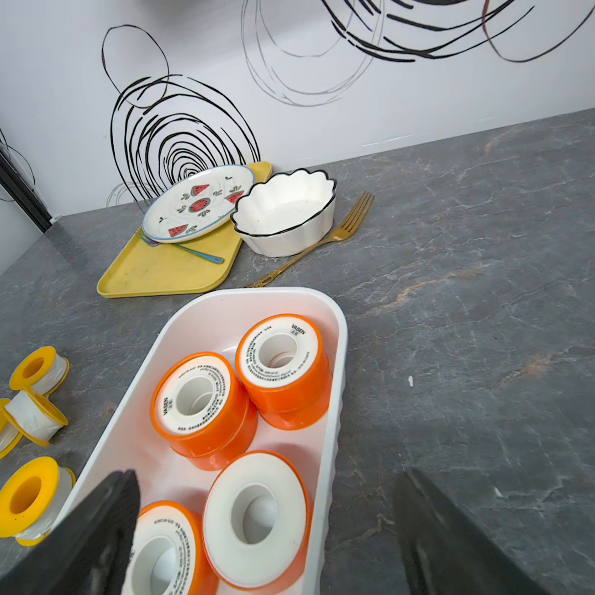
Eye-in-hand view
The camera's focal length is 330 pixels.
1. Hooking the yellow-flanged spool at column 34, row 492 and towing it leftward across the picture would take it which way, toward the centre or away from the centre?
away from the centre
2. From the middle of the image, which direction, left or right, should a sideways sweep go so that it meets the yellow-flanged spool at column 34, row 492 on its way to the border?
left
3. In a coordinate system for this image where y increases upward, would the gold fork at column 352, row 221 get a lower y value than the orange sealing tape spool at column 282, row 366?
no
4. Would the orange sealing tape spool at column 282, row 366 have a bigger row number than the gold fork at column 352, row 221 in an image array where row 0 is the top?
yes
